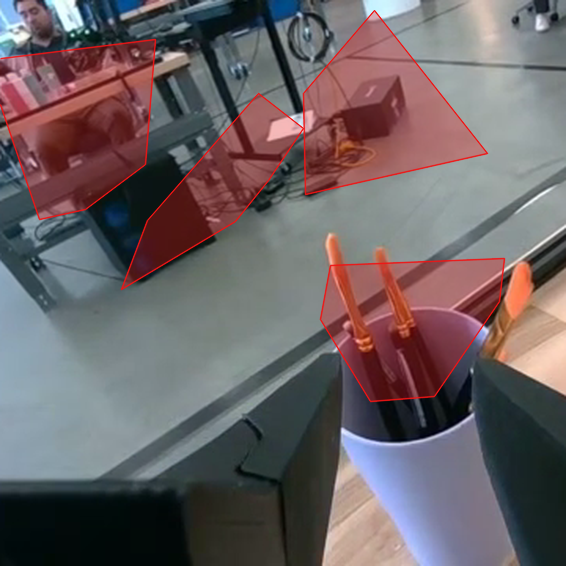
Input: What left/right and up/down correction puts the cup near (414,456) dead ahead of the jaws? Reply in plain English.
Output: Lining up the fingers on the cup near (414,456) means moving them 9 millimeters right and 68 millimeters down.
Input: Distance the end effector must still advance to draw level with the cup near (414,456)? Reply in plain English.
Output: Along where the gripper points, the separation between its tips and the cup near (414,456) is 60 millimeters.
